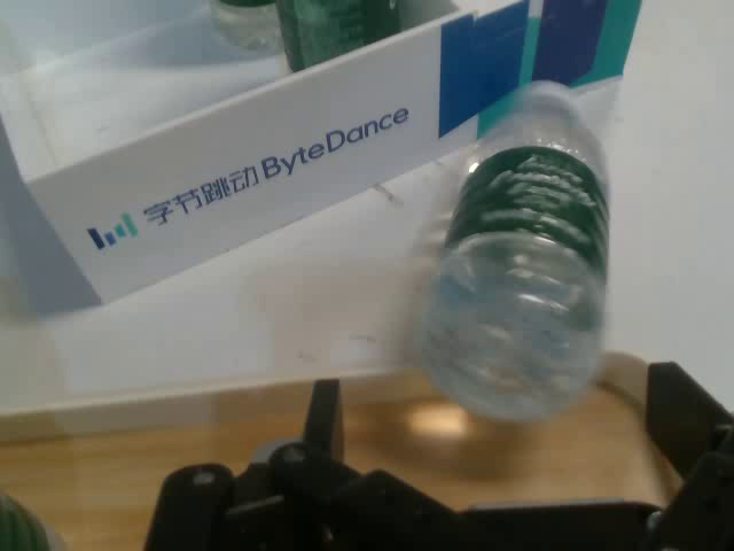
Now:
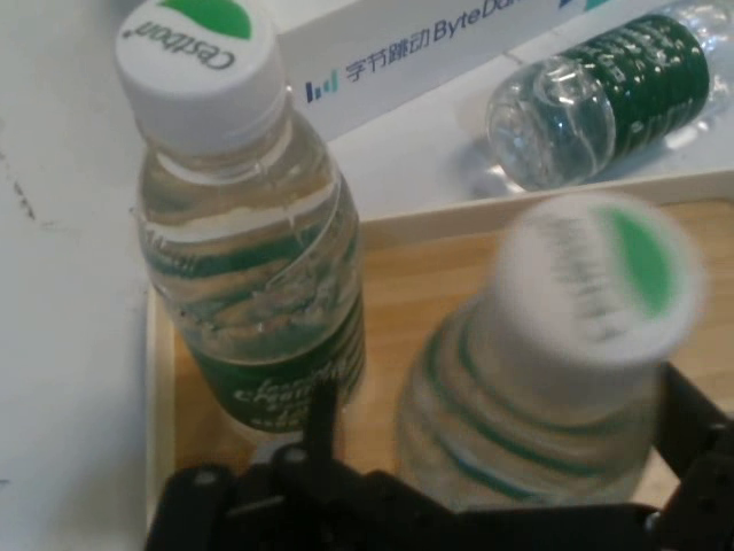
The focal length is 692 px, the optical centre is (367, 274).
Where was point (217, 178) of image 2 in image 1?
out of view
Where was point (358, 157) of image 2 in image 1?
[173, 307]
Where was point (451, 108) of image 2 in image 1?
[295, 251]
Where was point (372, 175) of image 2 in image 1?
[182, 330]
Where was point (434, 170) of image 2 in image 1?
[256, 327]
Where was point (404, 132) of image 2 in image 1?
[234, 278]
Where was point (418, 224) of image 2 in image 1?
[206, 400]
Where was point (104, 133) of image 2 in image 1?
out of view
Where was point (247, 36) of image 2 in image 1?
out of view
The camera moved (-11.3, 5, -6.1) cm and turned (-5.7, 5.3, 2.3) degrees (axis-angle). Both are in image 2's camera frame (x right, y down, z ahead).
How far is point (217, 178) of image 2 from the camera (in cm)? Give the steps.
Same point in image 1: out of view, so can't triangulate
Depth by eye ≈ 14.9 cm
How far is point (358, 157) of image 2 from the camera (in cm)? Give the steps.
Same point in image 1: (173, 307)
Lens distortion: small
Corrected for the turn = (173, 307) rotated by (5.7, -5.3, -2.3) degrees = (102, 247)
Disparity in x = 102 - 358 = -256 px
Pixels from centre = 102 - 367 = -265 px
Depth = (focal length × move right - pixels from centre × move ahead) / disparity = (692 × (-11.3) - (-265) × (-6.1)) / (-256) = (-7819.6 - 1616.5) / (-256) = -9436.1 / (-256) = 36.9 cm
